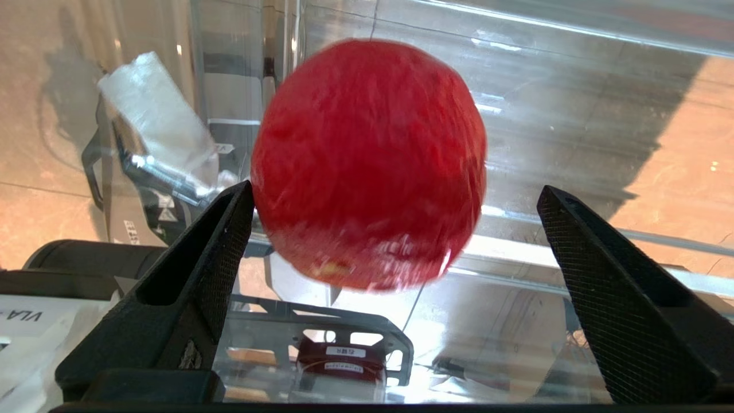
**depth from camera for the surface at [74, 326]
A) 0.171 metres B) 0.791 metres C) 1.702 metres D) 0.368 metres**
D) 0.368 metres

